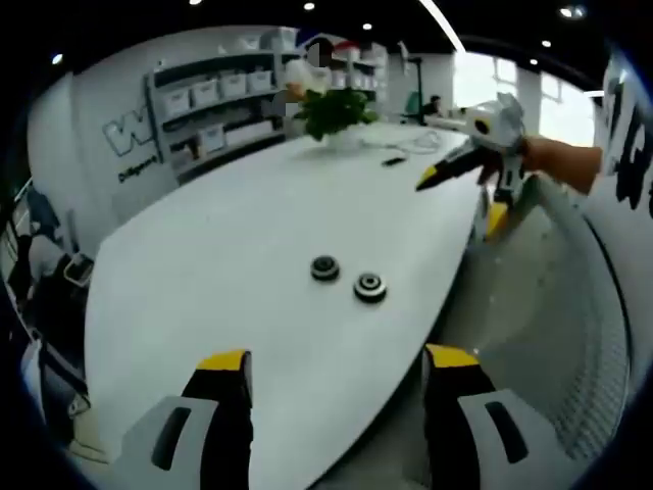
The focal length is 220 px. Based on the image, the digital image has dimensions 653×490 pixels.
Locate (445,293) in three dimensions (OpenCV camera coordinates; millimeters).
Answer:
(162, 61, 278)

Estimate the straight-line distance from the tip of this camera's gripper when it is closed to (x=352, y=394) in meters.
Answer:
0.119

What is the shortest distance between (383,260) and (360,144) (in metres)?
0.823

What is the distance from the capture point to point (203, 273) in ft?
1.179

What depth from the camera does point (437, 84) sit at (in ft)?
10.465

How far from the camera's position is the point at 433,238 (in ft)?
1.230

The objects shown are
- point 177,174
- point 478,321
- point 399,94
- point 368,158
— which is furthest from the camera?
point 399,94

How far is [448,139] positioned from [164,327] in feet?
5.260

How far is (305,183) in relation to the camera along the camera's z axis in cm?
63.6

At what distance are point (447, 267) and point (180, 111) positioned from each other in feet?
7.644

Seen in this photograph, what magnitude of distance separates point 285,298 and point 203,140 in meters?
2.314

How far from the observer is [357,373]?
209 millimetres

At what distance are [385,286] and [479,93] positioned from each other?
5191mm

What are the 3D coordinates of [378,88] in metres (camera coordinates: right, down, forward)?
(0.898, -3.227, 3.361)

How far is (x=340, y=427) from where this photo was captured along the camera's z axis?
0.534 ft

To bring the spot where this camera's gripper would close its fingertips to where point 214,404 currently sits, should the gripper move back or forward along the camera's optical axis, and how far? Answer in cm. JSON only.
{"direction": "back", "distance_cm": 6.4}

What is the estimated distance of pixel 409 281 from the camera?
0.998ft

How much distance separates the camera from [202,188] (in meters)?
0.783

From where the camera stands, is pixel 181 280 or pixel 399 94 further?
pixel 399 94

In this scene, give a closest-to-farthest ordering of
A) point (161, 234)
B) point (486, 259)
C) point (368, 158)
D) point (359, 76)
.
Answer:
point (486, 259)
point (161, 234)
point (368, 158)
point (359, 76)

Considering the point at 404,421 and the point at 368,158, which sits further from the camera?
the point at 368,158

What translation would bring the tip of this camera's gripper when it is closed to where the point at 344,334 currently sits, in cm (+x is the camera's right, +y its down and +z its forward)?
(1.0, 4.3, 13.4)

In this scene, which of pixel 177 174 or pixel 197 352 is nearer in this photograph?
pixel 197 352

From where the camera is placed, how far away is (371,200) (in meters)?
0.505

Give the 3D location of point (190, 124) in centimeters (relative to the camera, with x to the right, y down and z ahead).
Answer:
(-167.6, -149.0, 181.7)

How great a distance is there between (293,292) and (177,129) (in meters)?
2.602

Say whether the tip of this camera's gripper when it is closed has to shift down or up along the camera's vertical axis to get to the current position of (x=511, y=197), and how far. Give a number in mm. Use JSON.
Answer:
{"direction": "up", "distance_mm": 130}
